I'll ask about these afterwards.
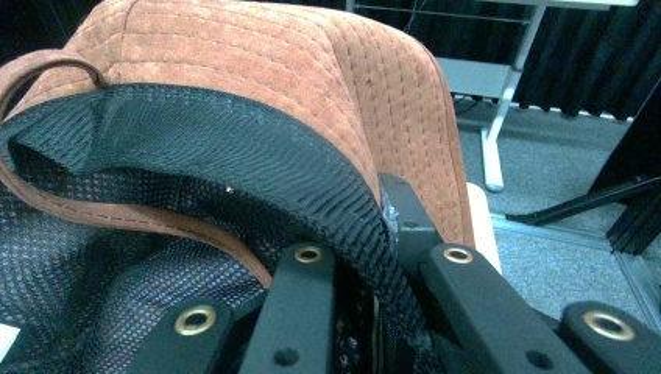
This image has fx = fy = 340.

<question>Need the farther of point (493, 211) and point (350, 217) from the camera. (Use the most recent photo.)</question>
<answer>It's point (493, 211).</answer>
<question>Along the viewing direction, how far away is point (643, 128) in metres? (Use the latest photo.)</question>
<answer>1.010 m.</answer>
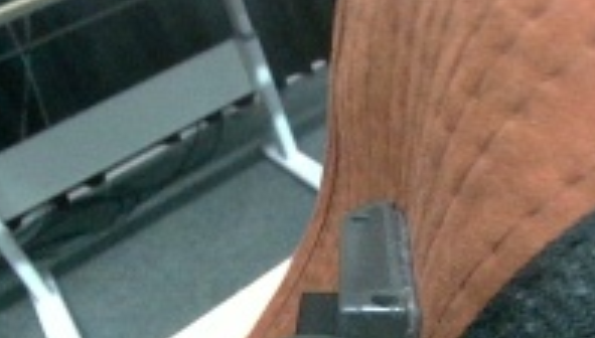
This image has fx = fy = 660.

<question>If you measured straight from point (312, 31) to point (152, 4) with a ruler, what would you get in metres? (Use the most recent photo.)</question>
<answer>About 0.657 m, straight-line.</answer>
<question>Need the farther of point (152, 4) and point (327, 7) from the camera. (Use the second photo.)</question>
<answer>Probably point (327, 7).</answer>
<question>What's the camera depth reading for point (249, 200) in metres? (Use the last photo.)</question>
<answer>Looks like 1.849 m.</answer>
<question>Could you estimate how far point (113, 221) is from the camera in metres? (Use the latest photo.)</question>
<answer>It's 1.991 m away.</answer>
